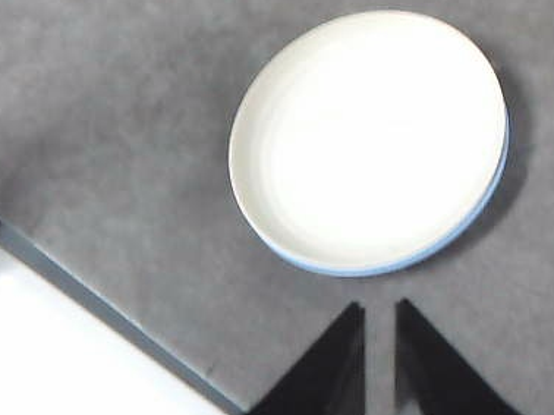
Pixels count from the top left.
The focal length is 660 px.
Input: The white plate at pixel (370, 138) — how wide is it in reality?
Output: 20.1 centimetres.
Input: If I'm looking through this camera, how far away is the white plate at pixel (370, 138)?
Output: 48.7 centimetres.
